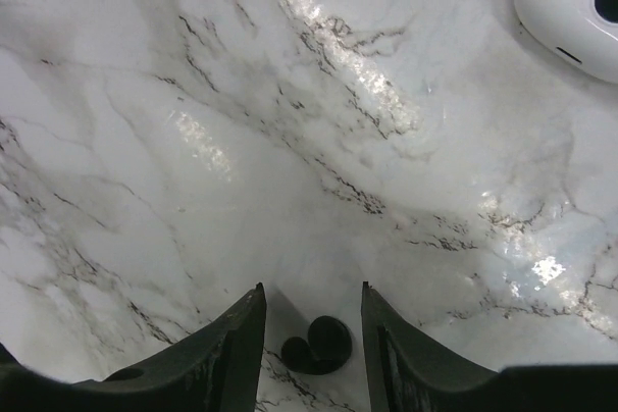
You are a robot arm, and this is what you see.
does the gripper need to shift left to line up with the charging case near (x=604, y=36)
no
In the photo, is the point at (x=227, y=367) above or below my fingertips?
below
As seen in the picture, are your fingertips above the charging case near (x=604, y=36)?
no
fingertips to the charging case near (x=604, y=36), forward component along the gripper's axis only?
33 mm
